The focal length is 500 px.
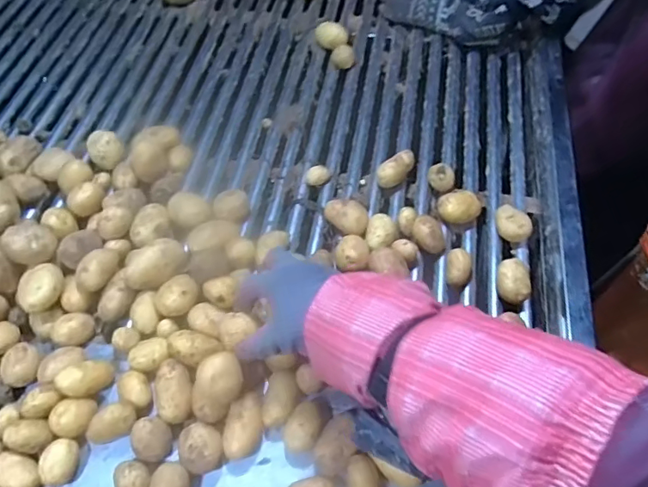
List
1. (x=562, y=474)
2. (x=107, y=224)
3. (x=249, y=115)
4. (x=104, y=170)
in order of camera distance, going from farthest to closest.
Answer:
(x=249, y=115), (x=104, y=170), (x=107, y=224), (x=562, y=474)

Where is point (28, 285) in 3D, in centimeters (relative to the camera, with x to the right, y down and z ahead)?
(-30.6, 4.3, 52.2)

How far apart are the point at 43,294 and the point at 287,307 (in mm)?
270

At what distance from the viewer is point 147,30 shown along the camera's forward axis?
846 millimetres

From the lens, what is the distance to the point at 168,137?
0.668 meters

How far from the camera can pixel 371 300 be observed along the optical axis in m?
0.379

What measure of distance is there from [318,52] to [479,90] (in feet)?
0.849

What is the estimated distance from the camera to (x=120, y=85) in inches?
30.56

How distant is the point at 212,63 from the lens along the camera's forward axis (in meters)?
0.805

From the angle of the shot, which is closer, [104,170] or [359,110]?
[104,170]

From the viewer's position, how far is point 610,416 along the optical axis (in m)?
0.252

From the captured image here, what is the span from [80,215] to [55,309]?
118 mm

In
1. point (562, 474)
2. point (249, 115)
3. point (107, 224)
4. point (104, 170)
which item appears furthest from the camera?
point (249, 115)

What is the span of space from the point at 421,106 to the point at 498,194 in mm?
185

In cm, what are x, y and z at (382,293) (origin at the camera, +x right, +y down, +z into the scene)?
(4.5, 3.8, 38.5)

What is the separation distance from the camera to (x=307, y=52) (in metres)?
0.806

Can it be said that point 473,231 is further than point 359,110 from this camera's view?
No

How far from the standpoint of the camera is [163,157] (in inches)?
26.05

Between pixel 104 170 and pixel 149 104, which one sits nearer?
pixel 104 170

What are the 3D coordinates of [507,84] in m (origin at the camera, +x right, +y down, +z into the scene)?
(0.276, -0.238, 0.757)

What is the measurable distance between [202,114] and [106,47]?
0.244m

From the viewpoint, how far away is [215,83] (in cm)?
77.4

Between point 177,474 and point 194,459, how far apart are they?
0.021 meters
